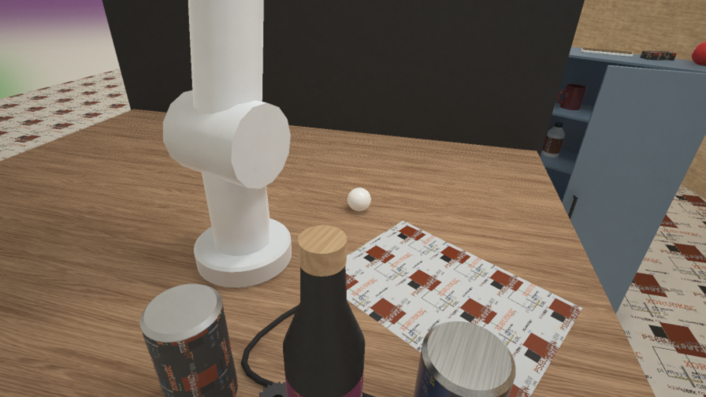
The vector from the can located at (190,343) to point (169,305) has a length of 4.2 centimetres.
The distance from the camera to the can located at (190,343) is 31.0 centimetres.
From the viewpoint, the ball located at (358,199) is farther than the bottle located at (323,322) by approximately 43.4 centimetres.
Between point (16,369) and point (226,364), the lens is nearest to point (226,364).
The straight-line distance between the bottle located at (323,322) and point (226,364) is 16.1 centimetres.
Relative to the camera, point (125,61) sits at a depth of 113.9 centimetres.
